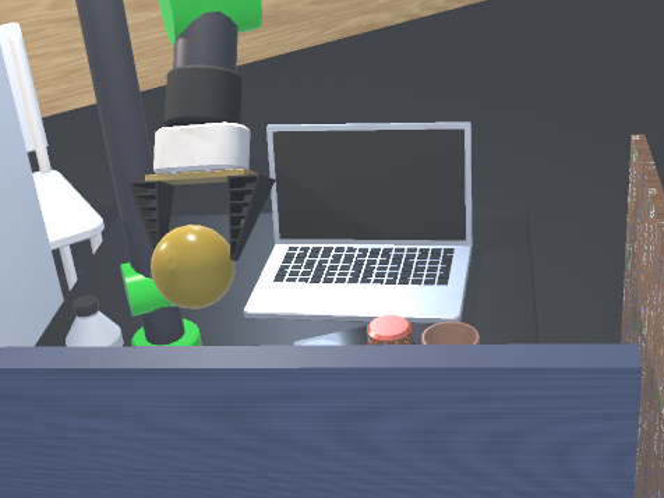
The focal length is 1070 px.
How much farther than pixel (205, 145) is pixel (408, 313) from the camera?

0.60 meters

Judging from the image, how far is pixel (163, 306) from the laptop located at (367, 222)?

0.40 meters

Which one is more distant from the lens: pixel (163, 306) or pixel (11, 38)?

Pixel (11, 38)

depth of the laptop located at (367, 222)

1.68 meters

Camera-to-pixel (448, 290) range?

1.54 meters

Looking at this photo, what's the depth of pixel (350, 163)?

1.65 meters

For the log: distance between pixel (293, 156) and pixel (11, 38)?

1.23 meters

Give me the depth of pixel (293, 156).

1.67 meters

